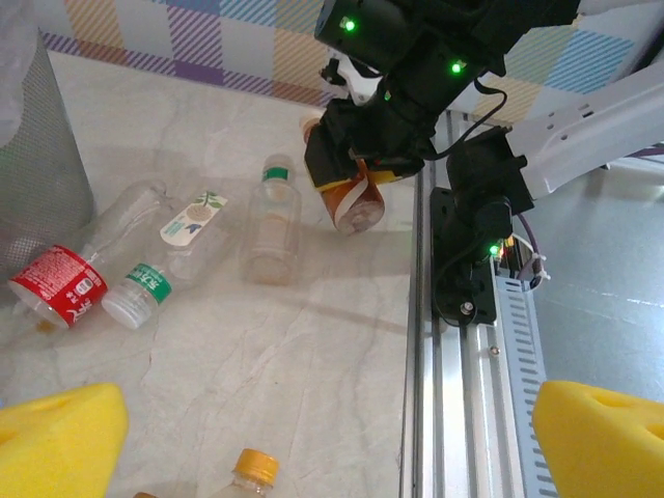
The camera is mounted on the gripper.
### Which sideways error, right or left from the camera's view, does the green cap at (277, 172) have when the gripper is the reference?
left

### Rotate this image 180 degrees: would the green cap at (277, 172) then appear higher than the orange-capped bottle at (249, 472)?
no

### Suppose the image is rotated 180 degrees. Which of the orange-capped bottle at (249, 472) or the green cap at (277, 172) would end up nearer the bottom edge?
the green cap

